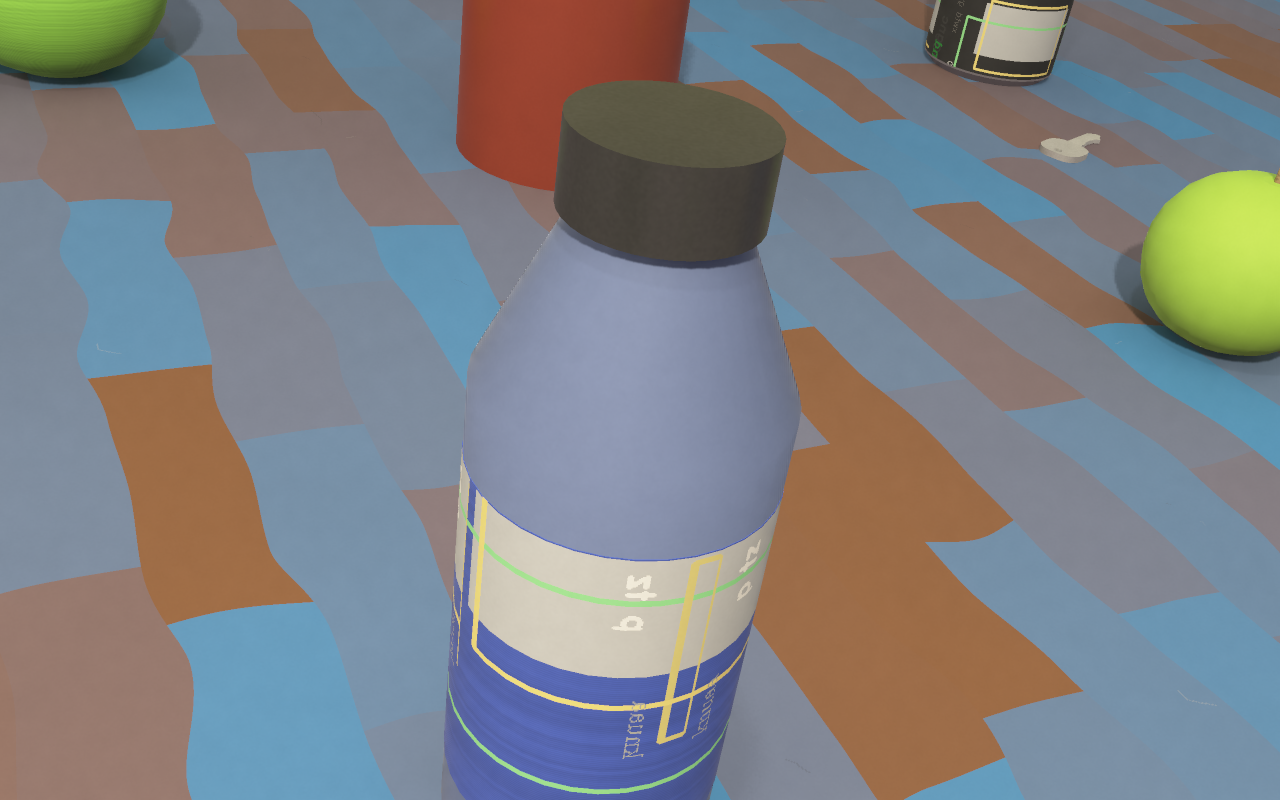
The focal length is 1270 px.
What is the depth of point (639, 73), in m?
0.45
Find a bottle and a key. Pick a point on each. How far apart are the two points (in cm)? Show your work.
Bottle: at (622, 461), depth ≈ 17.0 cm
Key: at (1068, 148), depth ≈ 56.9 cm
Difference in the image plane ≈ 22.8 cm
Depth difference = 56.9 − 17.0 = 39.9 cm
Distance = √(difference in the image plane² + depth difference²) = √(22.8² + 39.9²) = 46.0 cm
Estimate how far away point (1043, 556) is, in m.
0.32
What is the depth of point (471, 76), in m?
0.47
